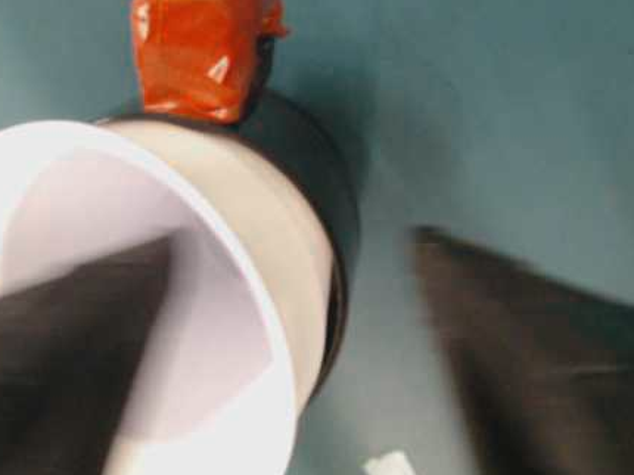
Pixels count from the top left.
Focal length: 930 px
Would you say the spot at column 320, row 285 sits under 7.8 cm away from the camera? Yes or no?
no
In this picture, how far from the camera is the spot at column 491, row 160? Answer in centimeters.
23.3 cm
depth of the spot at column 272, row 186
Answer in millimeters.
159 mm
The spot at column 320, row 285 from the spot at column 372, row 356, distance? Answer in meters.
0.092 m
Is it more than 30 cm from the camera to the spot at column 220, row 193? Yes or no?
no
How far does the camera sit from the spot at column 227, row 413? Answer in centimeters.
18.6 cm
